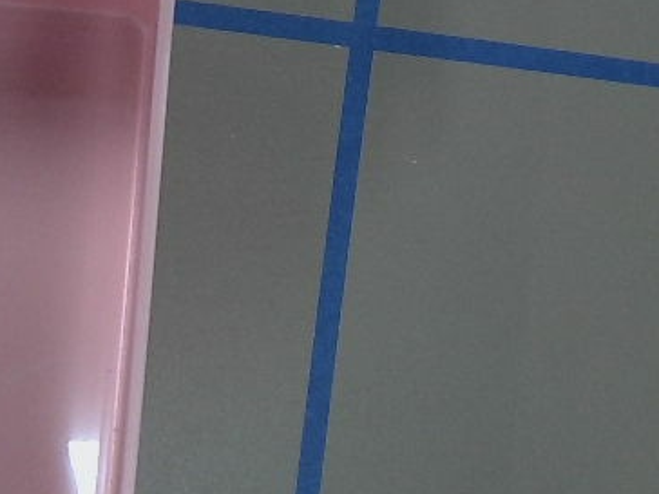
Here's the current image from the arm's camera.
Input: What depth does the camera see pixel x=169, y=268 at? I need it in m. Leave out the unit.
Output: 0.337
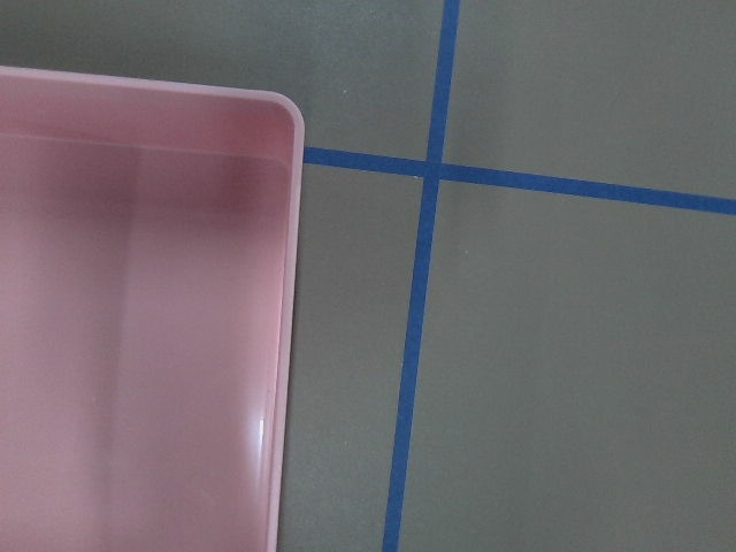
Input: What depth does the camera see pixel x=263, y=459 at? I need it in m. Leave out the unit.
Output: 0.330
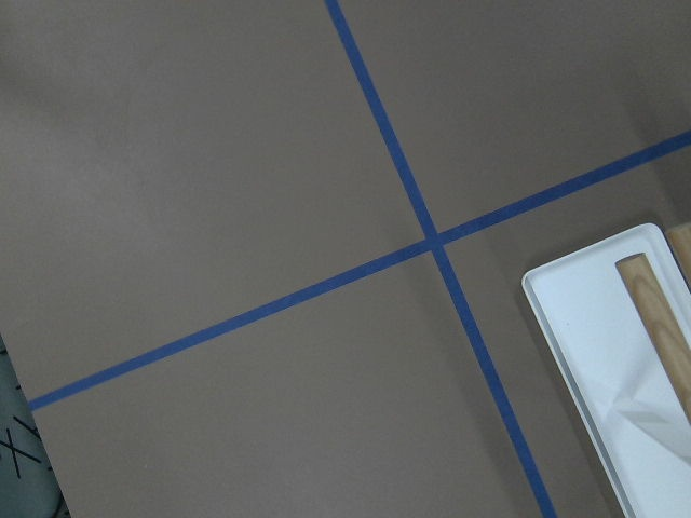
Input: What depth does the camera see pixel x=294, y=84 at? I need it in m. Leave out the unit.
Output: 0.414
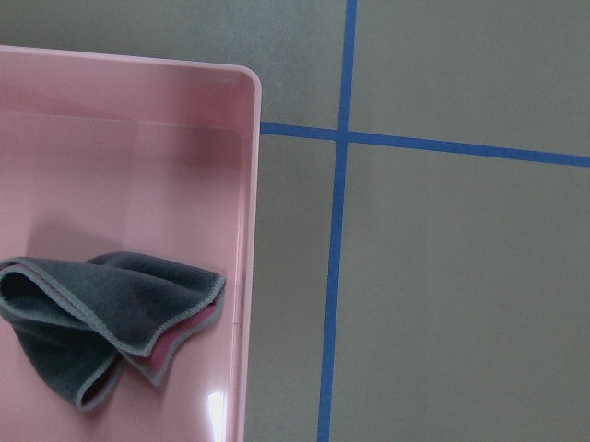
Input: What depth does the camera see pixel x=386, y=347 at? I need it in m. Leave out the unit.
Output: 0.372
